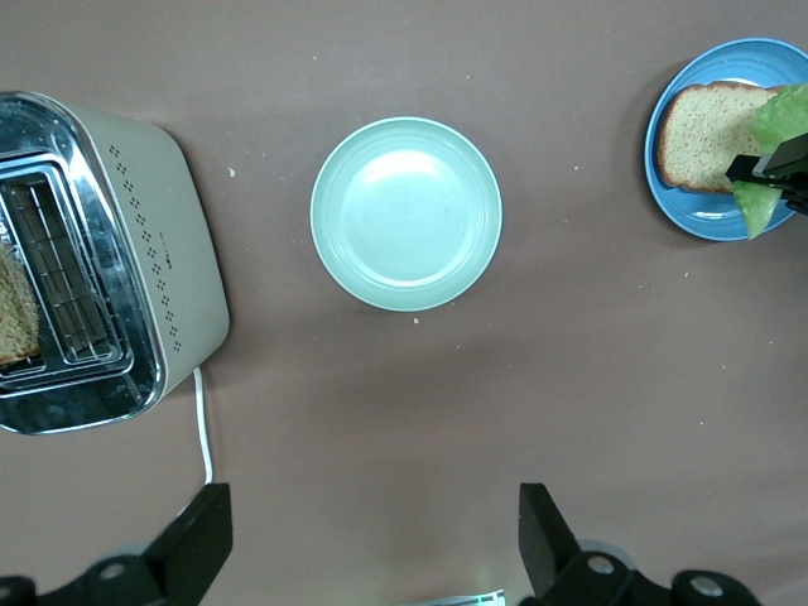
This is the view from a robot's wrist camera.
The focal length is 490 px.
Operator: How broad is the plate at (405, 196)? In m, please. No need to be exact.
Robot: 0.20 meters
Operator: Which one is farther, camera-wise: the toaster at (105, 232) or the lettuce at (780, 120)?
Robot: the lettuce
Operator: What is the depth value of the bread slice at (708, 119)? In m, please. No need to be exact.
Robot: 0.49 meters
Operator: Quick one: depth of the plate at (405, 196)? In m, please. No need to be exact.
Robot: 0.52 meters
